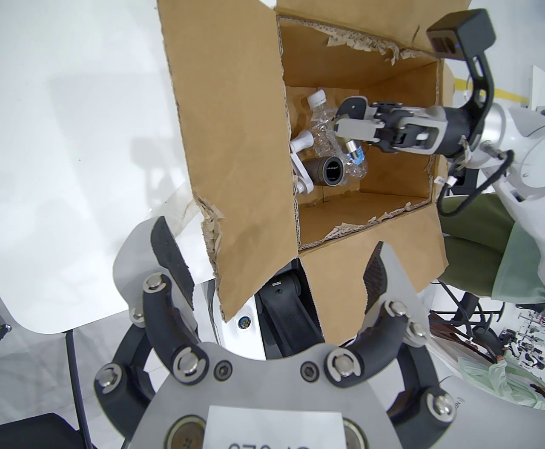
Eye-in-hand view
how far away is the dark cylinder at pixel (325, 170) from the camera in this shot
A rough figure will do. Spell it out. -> three hundred thirty millimetres
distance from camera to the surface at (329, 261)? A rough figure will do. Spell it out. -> two hundred forty-two millimetres
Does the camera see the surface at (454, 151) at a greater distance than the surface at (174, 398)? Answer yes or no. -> yes
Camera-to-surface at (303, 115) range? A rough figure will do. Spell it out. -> three hundred seventy-one millimetres
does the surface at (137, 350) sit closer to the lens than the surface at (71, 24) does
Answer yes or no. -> yes
